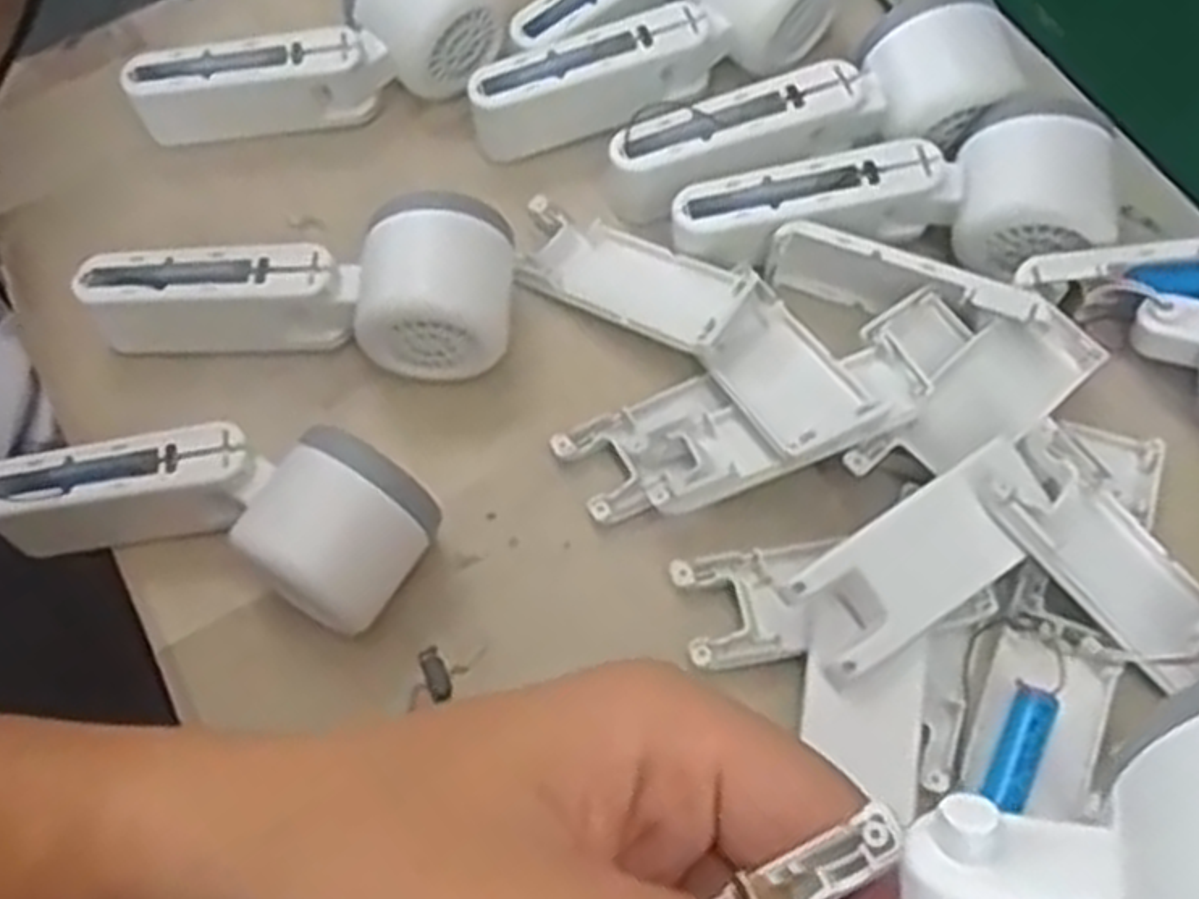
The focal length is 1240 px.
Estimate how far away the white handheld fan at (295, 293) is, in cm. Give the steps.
Endpoints: (71, 284), (513, 284)
Real span ≈ 17.2 cm
Span in pixels = 513 - 71 = 442 px
Depth = focal length * real span / span in pixels = 1240 * 17.2 / 442 = 48.3 cm
